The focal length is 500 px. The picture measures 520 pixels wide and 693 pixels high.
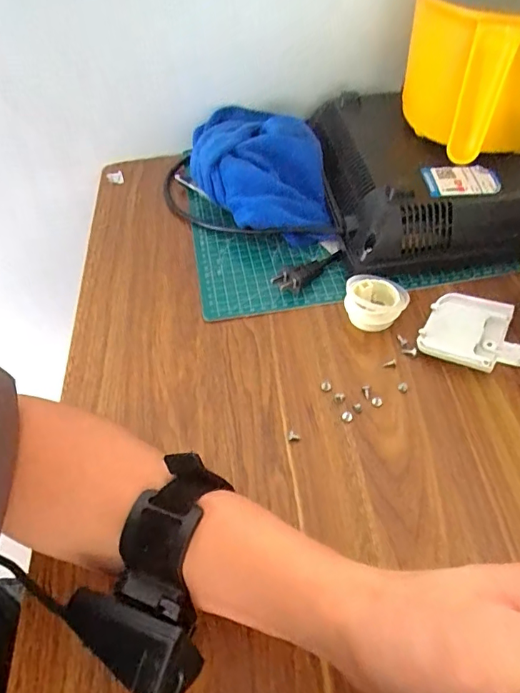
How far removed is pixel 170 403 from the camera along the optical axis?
393mm

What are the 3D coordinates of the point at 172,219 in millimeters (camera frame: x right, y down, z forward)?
(-94, -136, 537)

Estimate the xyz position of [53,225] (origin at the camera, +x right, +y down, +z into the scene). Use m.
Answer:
(-0.327, -0.192, 0.794)

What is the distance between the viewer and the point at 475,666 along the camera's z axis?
0.156 metres

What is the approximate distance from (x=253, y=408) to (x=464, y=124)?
0.297 meters

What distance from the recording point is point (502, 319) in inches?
16.23

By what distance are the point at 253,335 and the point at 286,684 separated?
0.248m

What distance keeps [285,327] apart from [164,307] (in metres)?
0.111

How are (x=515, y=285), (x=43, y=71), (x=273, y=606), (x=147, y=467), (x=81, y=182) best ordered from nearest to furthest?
(x=273, y=606) → (x=147, y=467) → (x=43, y=71) → (x=515, y=285) → (x=81, y=182)

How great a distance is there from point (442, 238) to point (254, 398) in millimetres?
228

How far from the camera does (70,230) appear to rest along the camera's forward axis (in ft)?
2.677

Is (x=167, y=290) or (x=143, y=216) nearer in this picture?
(x=167, y=290)

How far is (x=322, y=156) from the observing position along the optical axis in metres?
0.507

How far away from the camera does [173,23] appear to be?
364mm

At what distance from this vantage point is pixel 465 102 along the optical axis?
41.3 centimetres

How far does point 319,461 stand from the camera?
0.348m

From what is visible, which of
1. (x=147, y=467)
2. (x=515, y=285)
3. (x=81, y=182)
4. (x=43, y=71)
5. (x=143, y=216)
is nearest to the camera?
(x=147, y=467)

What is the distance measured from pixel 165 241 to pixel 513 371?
0.342 meters

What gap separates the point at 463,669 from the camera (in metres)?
0.157

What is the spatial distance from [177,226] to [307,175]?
0.145 metres

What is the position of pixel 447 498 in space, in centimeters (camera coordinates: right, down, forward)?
(12.4, 10.0, 33.0)

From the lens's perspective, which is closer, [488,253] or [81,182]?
[488,253]

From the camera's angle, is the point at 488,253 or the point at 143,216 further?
the point at 143,216
